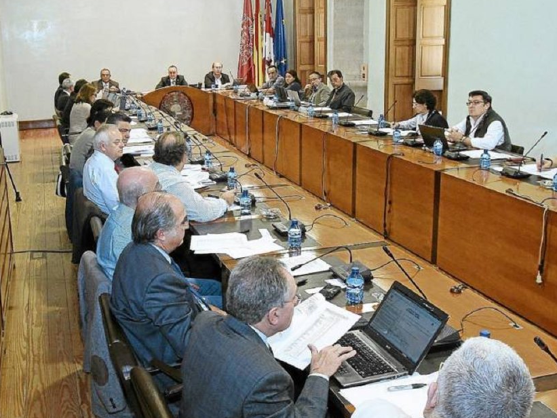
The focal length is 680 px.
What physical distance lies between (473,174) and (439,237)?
47 cm

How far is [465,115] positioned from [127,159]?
14.1 feet

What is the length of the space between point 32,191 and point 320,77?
457cm

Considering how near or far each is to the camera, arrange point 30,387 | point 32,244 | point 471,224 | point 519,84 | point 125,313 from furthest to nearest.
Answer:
point 519,84, point 32,244, point 471,224, point 30,387, point 125,313

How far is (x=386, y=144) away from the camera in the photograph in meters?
5.50

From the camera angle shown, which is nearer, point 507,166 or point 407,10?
point 507,166

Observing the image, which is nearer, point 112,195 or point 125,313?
point 125,313

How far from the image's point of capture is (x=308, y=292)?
2600 millimetres

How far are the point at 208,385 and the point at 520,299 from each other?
2494mm

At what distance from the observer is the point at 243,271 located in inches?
76.8

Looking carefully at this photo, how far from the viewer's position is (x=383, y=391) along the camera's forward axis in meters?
1.93

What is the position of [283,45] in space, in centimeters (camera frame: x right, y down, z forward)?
(9, -309, 1277)

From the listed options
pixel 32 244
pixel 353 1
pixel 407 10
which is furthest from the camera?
pixel 353 1

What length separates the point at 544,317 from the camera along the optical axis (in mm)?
3573

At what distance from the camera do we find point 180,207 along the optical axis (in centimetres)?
259

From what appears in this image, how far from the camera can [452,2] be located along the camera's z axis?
7.97 meters

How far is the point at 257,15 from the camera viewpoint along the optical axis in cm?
1312

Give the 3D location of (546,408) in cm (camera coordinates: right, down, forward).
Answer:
(71, 53, 180)

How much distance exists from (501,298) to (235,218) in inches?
63.1

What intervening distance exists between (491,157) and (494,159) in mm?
65

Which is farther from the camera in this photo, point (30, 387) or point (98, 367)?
point (30, 387)

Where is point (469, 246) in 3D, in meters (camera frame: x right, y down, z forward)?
(1.18, 0.23, 4.16)

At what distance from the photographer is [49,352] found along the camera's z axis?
3.74 meters
